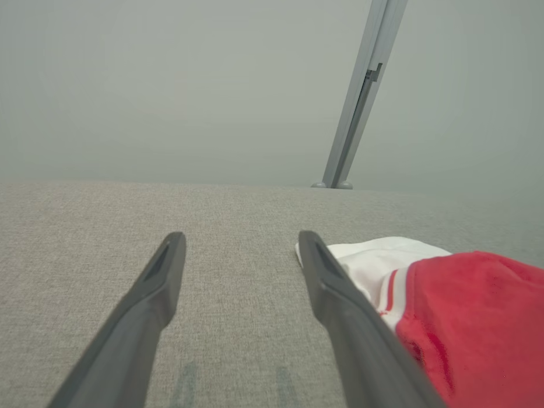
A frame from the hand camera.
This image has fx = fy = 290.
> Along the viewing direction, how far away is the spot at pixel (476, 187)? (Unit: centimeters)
81.9 cm
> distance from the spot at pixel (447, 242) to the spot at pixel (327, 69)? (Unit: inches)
16.5 in
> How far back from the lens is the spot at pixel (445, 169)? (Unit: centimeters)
76.6 cm
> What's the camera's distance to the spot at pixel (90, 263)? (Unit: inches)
7.6 in
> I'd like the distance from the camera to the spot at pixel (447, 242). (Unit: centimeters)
29.4 cm
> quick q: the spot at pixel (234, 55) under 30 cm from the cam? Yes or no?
no
